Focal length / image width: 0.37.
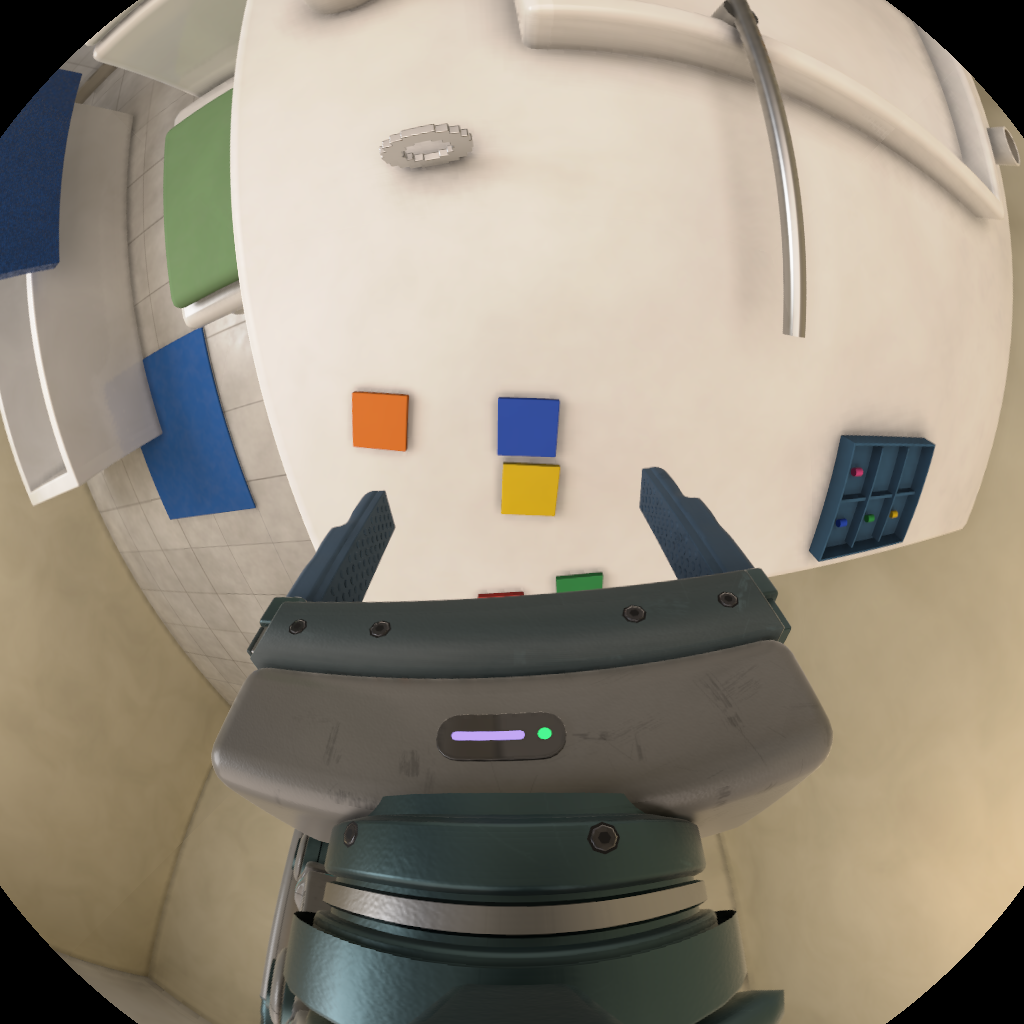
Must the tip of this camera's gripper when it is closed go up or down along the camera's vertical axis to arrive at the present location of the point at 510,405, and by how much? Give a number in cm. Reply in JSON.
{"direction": "up", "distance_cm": 6.9}

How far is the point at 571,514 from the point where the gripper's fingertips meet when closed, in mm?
159

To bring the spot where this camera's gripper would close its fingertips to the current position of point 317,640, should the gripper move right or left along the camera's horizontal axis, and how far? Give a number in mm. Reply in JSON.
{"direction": "left", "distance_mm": 41}

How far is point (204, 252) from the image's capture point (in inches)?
17.97

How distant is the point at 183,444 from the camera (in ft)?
3.86

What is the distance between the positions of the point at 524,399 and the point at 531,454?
0.04 m

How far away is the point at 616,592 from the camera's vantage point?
0.07 meters

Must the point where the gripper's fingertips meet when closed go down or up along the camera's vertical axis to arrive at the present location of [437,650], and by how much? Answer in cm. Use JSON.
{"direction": "down", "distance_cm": 3.1}

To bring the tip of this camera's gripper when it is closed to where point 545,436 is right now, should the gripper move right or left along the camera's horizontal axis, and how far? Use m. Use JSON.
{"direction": "right", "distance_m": 0.024}

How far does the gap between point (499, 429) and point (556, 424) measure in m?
0.04

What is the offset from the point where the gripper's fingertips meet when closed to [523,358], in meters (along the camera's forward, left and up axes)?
(0.088, -0.007, 0.101)

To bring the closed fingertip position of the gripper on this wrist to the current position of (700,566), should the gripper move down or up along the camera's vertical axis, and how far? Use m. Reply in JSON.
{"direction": "down", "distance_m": 0.022}

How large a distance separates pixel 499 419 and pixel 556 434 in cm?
4.3

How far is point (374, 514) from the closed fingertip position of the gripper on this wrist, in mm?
59

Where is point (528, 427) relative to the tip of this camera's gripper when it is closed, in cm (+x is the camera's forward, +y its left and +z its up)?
(10.8, -1.1, 5.5)

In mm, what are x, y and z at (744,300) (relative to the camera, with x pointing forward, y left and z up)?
(221, -176, 160)

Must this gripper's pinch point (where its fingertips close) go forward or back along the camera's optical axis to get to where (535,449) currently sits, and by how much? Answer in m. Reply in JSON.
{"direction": "forward", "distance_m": 0.117}

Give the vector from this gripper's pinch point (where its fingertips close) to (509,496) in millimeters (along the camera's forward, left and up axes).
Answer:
(136, 3, 6)

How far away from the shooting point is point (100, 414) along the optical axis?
0.79 metres

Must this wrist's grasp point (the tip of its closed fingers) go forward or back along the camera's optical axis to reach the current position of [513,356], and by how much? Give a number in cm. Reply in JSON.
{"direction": "forward", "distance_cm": 8.8}
